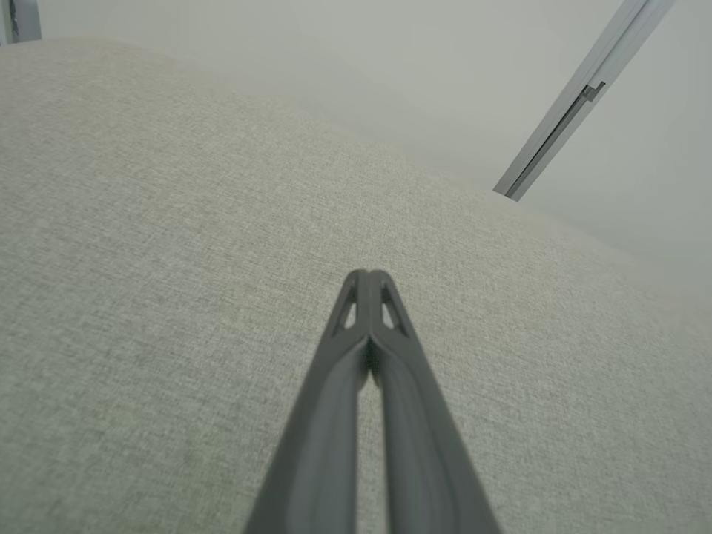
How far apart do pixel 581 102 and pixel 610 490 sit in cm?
64.9

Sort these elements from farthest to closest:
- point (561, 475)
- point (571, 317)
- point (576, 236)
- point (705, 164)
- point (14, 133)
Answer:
point (705, 164) > point (576, 236) > point (571, 317) > point (14, 133) > point (561, 475)

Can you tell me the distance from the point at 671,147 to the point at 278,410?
2.657 feet

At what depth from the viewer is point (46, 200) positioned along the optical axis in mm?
188

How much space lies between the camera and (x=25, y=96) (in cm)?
24.8

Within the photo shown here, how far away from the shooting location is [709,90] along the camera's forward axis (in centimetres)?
54.4

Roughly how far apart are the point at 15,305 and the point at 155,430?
0.257 feet

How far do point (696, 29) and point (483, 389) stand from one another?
712mm

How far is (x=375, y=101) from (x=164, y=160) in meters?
0.504

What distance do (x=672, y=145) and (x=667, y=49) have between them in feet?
0.563

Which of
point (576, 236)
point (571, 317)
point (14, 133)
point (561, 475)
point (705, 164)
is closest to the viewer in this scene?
point (561, 475)

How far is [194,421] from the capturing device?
142 millimetres

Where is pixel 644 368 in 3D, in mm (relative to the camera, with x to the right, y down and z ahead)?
(211, 74, 251)

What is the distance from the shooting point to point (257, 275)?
19.7 centimetres

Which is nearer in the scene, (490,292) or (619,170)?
(490,292)

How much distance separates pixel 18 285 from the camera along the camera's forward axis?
155mm

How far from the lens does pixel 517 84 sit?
1.957 feet

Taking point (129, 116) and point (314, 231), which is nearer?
point (314, 231)

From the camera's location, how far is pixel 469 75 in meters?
0.601

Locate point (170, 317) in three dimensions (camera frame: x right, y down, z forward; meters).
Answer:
(-0.081, 0.022, 0.166)

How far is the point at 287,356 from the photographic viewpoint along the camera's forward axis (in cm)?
17.0

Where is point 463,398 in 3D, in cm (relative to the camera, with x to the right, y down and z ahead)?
(5.5, 6.7, 18.4)
